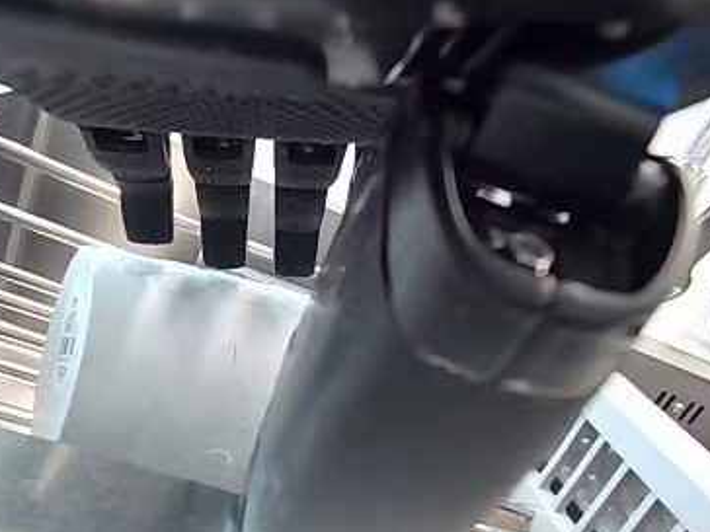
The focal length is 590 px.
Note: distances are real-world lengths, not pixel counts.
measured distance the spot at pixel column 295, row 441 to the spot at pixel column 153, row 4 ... 5.2 cm
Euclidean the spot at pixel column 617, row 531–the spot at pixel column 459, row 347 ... 27.3 cm
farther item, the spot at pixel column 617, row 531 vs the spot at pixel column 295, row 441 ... the spot at pixel column 617, row 531
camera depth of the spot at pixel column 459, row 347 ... 5.7 cm
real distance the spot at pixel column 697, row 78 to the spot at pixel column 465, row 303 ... 2.9 cm
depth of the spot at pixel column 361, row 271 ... 6.2 cm
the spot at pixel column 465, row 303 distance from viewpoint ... 5.4 cm
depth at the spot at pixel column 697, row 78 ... 5.7 cm
